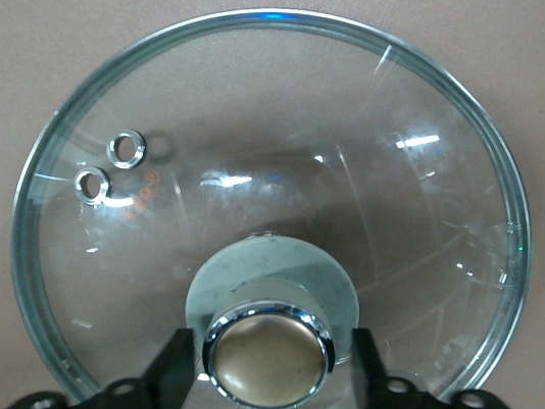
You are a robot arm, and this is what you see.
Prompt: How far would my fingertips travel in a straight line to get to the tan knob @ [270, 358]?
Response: Approximately 43 millimeters

